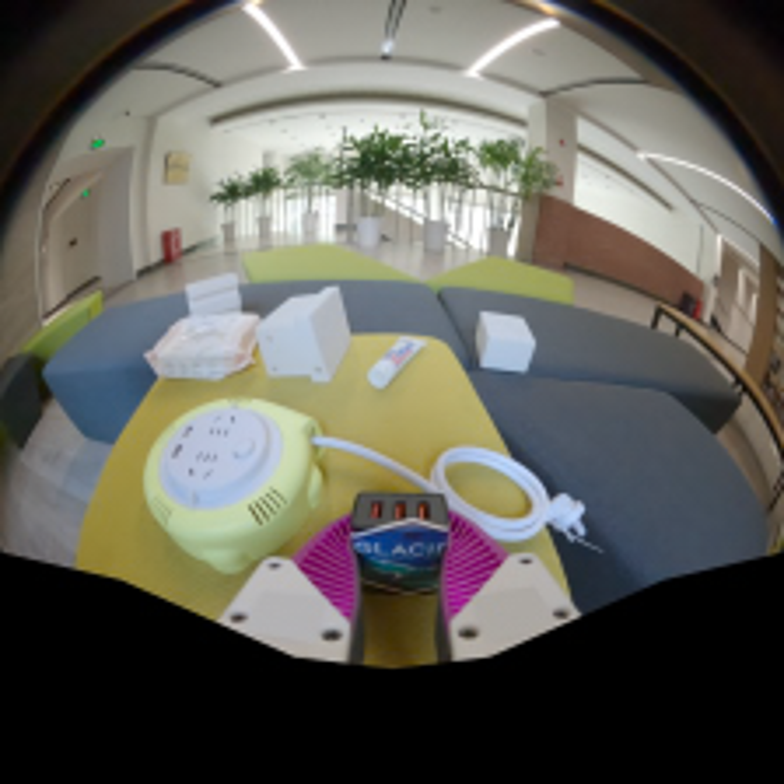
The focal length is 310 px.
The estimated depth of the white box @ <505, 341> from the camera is 44.7 cm.
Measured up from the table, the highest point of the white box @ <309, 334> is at 7.8 cm.
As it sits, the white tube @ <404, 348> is 2.4 cm tall.
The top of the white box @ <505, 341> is 1.7 cm above the table.
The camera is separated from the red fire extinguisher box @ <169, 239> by 339.9 cm.
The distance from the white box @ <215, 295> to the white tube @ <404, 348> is 38.1 cm.
